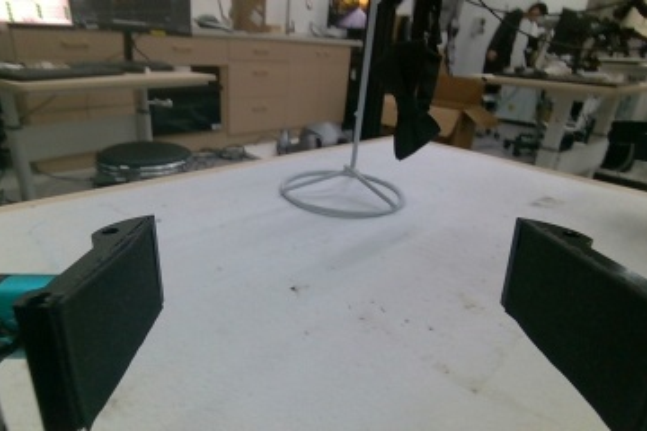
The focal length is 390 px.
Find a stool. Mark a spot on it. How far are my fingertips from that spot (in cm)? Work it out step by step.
Where the fingertips would meet: at (326, 241), depth ≈ 11.4 cm
Stool: at (137, 160), depth ≈ 125.7 cm
Forward = object depth − fingertip depth = 125.7 − 11.4 = 114.3 cm
Right of the fingertips ≈ -51.2 cm
Down from the fingertips ≈ -18.5 cm
Distance = √(forward² + right² + down²) = √(114.3² + (-51.2)² + (-18.5)²) = 126.6 cm
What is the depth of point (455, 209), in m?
0.415
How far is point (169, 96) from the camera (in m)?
2.684
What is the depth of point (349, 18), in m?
3.725
